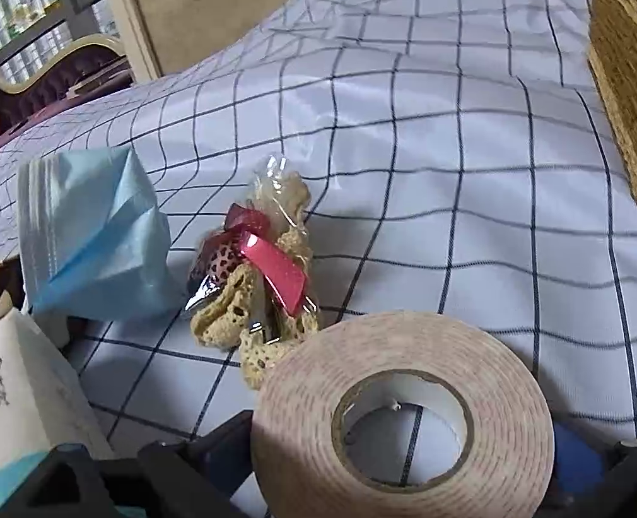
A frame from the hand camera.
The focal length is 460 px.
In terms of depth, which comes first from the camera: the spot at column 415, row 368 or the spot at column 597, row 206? The spot at column 415, row 368
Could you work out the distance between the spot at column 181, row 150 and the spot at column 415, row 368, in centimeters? About 29.4 centimetres
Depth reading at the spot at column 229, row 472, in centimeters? About 10.4 centimetres
